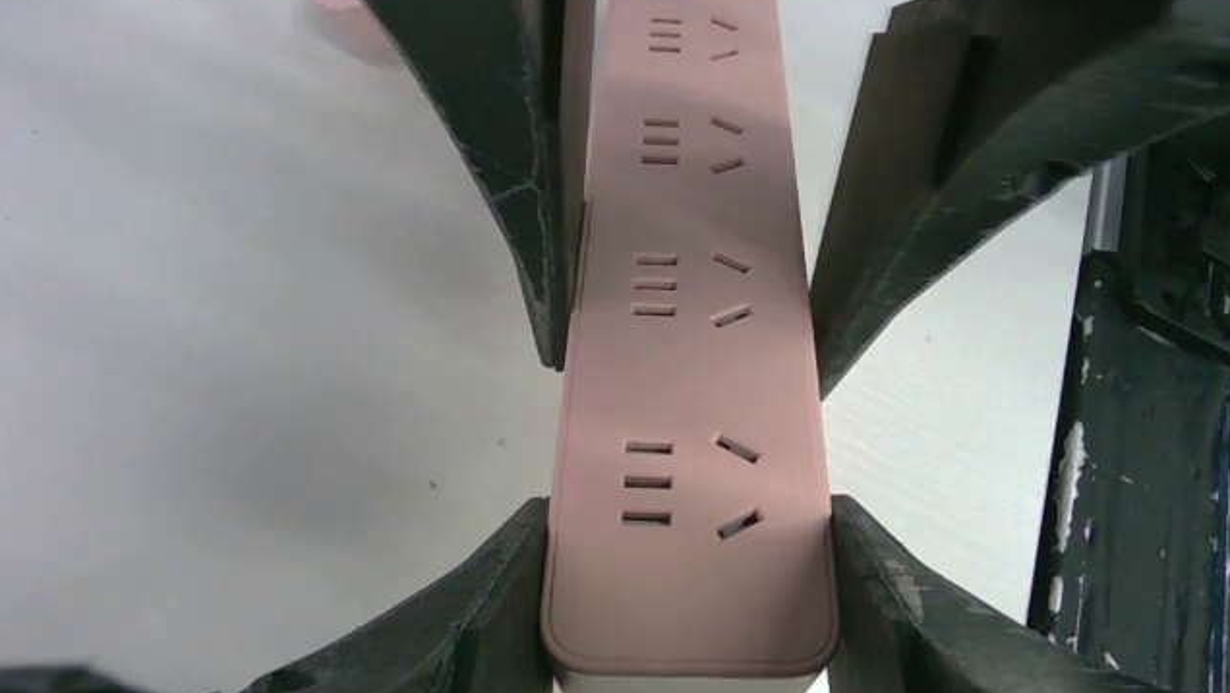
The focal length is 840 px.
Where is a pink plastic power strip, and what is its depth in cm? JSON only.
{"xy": [689, 575], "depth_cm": 12.1}
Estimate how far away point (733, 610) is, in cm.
11.9
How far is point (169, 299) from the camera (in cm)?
20.8
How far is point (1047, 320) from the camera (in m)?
0.296
